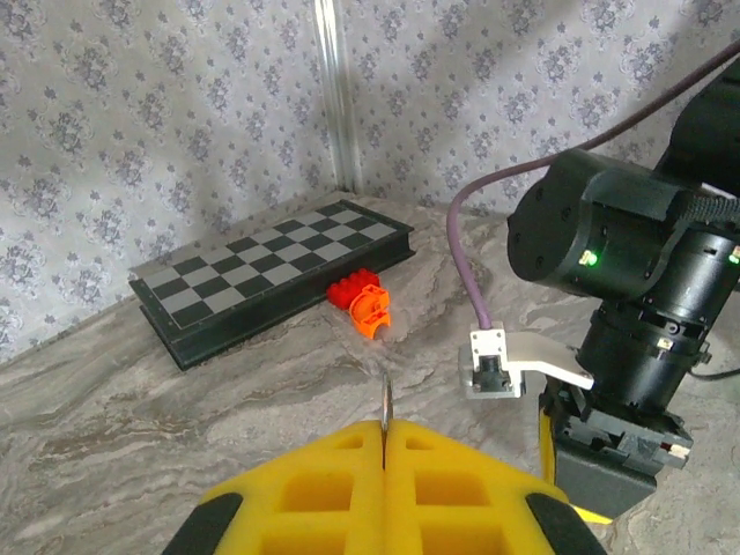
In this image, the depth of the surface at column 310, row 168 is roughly 36.0 inches.
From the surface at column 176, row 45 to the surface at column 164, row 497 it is 23.4 inches.
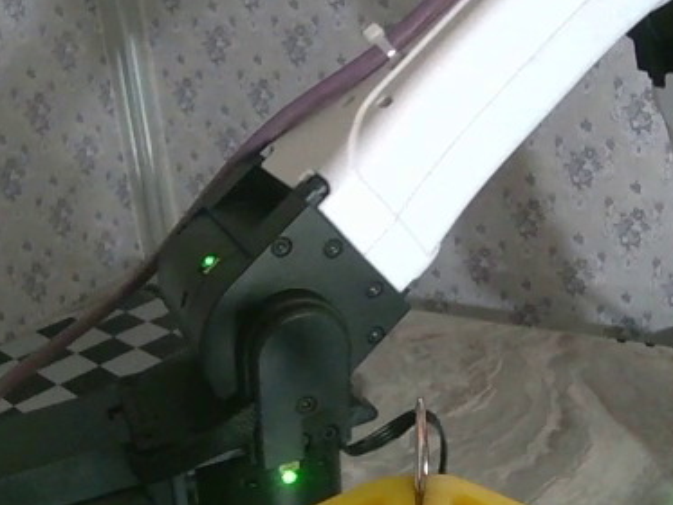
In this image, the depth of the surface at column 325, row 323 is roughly 8.7 inches.
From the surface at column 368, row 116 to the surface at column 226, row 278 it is 2.9 inches.
